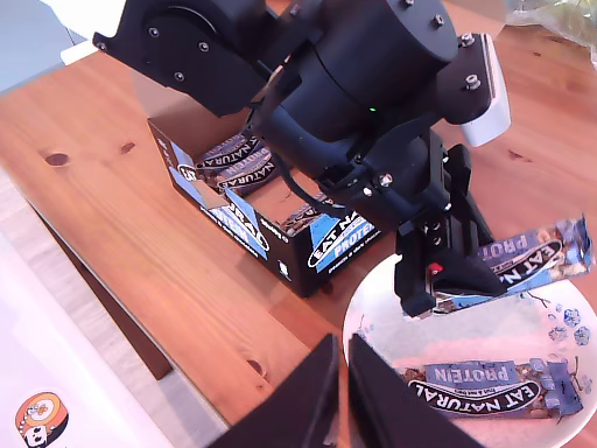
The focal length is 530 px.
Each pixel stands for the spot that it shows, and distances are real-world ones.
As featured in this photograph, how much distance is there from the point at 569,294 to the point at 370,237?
0.576 feet

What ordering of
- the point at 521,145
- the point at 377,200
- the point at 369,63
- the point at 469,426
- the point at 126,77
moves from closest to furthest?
the point at 369,63 → the point at 377,200 → the point at 469,426 → the point at 521,145 → the point at 126,77

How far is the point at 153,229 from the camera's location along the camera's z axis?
0.56 metres

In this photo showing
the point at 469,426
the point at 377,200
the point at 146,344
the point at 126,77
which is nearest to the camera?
the point at 377,200

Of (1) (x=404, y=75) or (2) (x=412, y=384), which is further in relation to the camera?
(2) (x=412, y=384)

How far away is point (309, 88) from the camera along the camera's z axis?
0.26m

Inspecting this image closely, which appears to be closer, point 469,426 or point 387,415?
point 387,415

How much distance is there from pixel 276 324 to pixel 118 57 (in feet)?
0.88

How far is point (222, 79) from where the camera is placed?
10.52 inches

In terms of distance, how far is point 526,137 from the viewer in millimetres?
593

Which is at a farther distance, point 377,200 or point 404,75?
point 377,200

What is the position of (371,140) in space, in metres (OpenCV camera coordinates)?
(0.039, -0.045, 0.282)

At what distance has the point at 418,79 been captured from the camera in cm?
24.6

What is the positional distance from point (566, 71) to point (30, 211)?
62.46 inches

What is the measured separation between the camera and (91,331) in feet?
4.58

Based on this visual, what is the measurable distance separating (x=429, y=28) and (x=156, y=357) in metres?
1.12

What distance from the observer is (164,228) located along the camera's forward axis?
1.840 ft

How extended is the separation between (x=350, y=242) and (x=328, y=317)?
70mm

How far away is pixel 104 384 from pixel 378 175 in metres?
0.28

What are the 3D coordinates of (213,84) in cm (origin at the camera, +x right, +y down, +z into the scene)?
(-4.2, -7.0, 27.0)

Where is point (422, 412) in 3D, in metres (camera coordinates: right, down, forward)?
(0.021, 0.032, 0.089)

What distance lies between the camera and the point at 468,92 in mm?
257

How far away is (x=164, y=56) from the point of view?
0.26 meters
